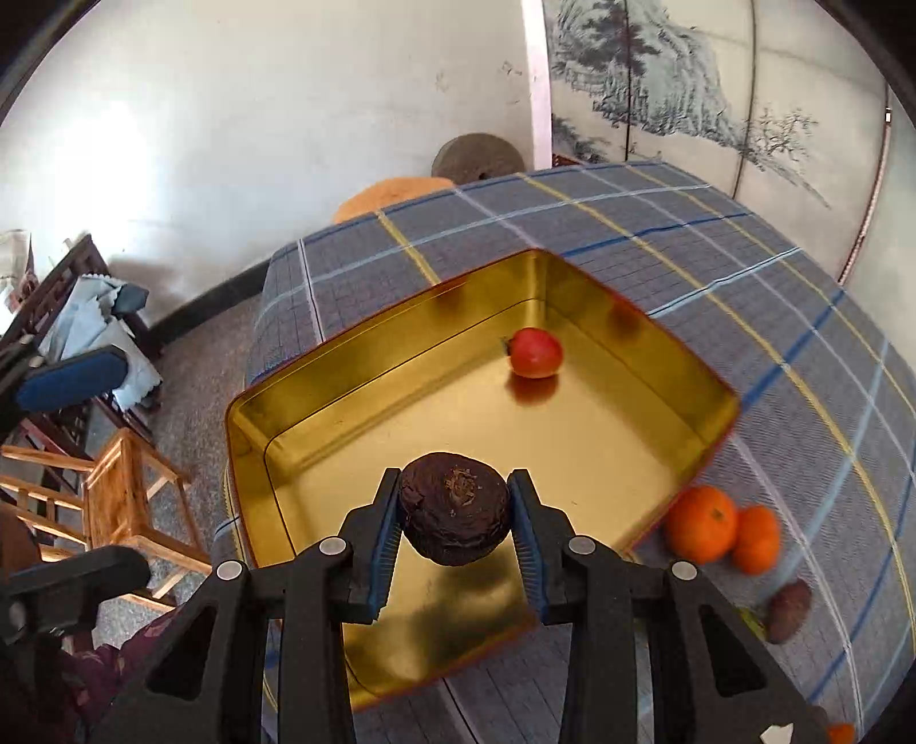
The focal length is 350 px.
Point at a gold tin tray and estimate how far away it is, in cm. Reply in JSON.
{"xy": [634, 414], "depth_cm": 19.5}
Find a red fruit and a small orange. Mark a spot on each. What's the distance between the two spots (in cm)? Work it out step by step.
Red fruit: at (536, 355), depth ≈ 20.2 cm
Small orange: at (701, 523), depth ≈ 12.5 cm
Gap across the image ≈ 10.6 cm
Depth gap = 20.2 - 12.5 = 7.7 cm
Straight-line distance = √(gap across the image² + depth gap²) = √(10.6² + 7.7²) = 13.1 cm
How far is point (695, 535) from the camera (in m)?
0.12
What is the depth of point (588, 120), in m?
1.10
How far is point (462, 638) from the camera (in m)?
0.14
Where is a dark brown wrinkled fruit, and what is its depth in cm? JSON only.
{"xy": [456, 507], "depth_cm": 10.5}
